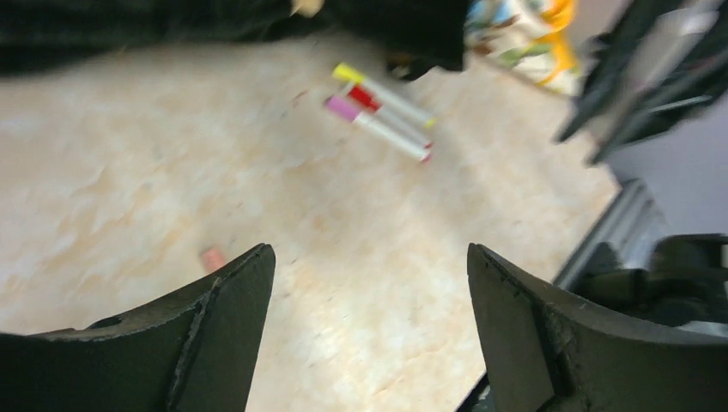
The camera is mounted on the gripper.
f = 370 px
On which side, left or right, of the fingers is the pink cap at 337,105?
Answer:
That's left.
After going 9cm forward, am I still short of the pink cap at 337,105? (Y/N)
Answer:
Y
